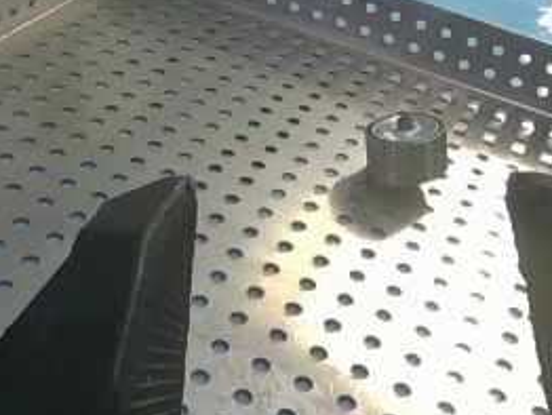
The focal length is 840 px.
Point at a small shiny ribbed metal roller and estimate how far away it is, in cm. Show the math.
Location: (407, 142)
Edges: (367, 149), (445, 149)
Size in pixels = 445 - 367 = 78 px
Actual size ~ 3.4 cm
Distance = focal length * actual size / size in pixels = 840 * 3.4 / 78 = 36.6 cm
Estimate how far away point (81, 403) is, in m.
0.07
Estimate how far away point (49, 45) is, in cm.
41.9
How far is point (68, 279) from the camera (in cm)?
7.9
